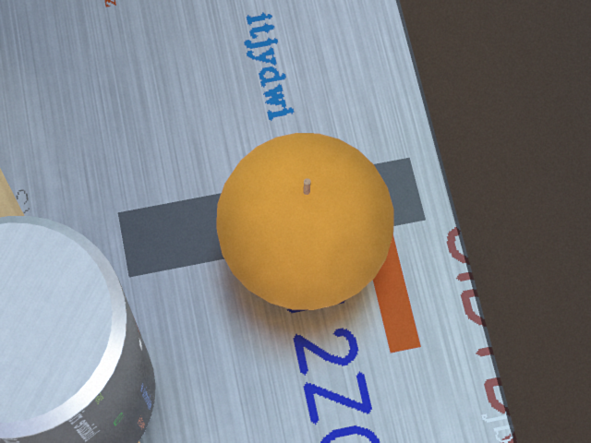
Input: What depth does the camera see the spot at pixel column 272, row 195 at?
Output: 0.472 meters
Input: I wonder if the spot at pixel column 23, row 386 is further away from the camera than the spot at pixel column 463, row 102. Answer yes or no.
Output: no
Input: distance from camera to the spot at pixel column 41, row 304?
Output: 0.408 meters
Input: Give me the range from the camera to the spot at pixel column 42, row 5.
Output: 0.570 meters
